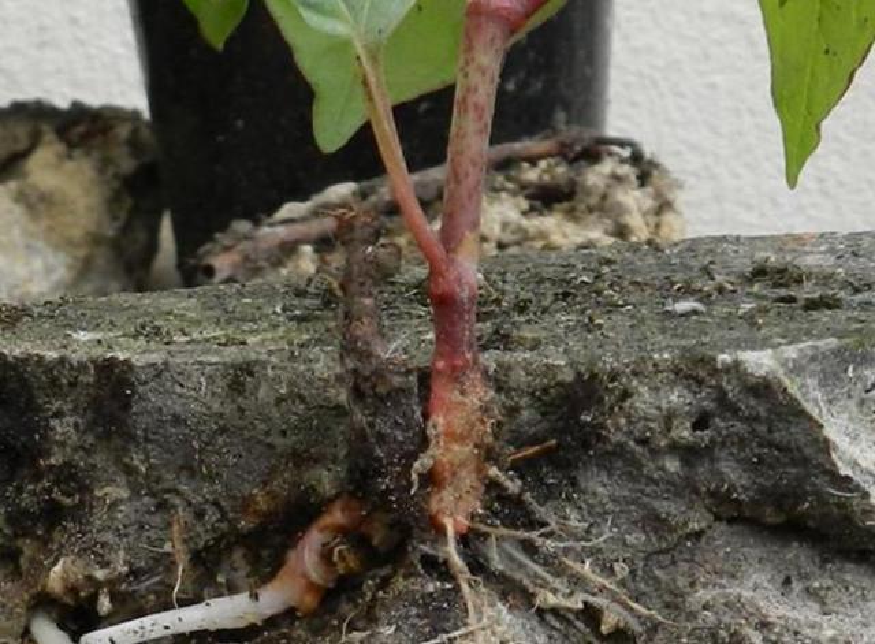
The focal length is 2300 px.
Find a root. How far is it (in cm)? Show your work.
Pixel: (613, 589)
Edges: (562, 558), (676, 625)
Apparent size = √((676 − 562)² + (625 − 558)²) = 132 px
Real size ≈ 2.7 cm
Depth = focal length × real size / apparent size = 2300 × 2.7 / 132 = 47.0 cm
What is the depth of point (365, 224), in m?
0.479
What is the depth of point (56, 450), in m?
0.498
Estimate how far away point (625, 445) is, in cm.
48.1
